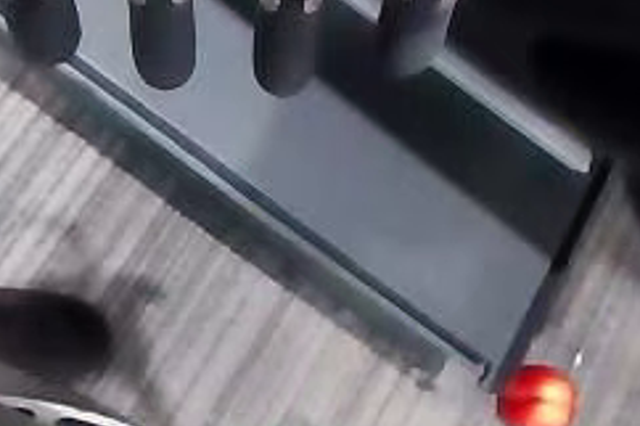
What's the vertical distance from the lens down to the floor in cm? 58.9 centimetres
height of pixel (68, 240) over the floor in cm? 0.0 centimetres
